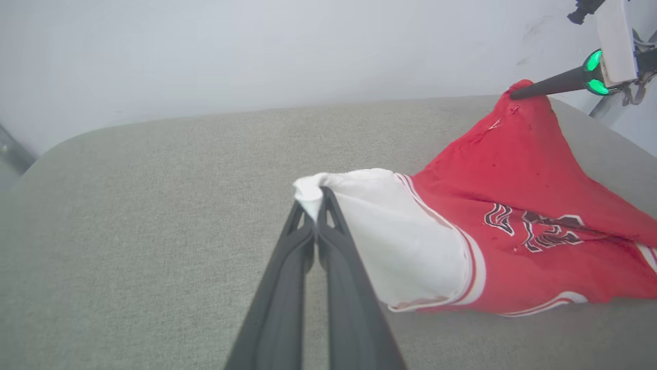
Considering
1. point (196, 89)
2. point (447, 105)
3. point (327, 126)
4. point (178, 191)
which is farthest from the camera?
point (196, 89)

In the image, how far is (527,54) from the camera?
0.720m

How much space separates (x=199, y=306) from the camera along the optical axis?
223 millimetres

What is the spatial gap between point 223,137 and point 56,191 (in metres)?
0.225

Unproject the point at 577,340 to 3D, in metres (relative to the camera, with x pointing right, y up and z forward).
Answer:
(0.239, -0.157, 0.226)

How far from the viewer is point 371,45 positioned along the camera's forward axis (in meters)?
0.608

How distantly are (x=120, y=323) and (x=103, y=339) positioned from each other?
0.053 feet

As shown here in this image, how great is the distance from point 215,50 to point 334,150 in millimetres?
386

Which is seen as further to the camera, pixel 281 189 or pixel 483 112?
pixel 483 112

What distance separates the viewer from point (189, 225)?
0.278 meters

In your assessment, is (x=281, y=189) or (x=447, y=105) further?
(x=447, y=105)

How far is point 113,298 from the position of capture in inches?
8.77

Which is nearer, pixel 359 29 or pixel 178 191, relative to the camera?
pixel 178 191

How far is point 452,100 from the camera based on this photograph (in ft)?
1.726

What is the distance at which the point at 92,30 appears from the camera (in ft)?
1.548

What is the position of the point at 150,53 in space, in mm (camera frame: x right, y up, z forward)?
(-376, 263, 522)

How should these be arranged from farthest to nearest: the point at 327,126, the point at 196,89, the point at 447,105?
the point at 196,89 → the point at 447,105 → the point at 327,126

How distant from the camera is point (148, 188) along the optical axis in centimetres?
31.4

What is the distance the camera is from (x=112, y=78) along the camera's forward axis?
0.540m

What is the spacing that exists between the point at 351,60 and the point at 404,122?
0.888 feet

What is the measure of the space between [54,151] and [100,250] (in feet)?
0.885

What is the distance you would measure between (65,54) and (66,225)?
0.447m

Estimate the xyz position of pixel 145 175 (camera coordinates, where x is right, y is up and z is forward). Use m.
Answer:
(-0.244, 0.002, 0.332)
